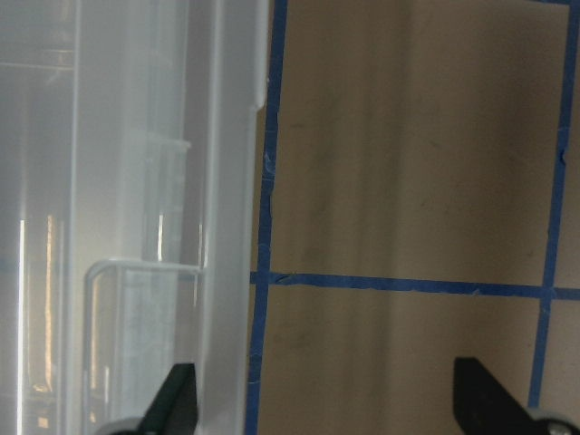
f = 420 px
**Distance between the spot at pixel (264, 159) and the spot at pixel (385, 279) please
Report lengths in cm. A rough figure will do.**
14 centimeters

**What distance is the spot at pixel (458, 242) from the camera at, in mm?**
340 millimeters

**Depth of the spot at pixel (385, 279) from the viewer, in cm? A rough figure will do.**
34 centimeters

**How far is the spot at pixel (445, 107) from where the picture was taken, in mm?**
331 millimeters

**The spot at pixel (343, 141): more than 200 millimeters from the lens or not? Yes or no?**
yes

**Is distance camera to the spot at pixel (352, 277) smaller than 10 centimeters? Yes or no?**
no

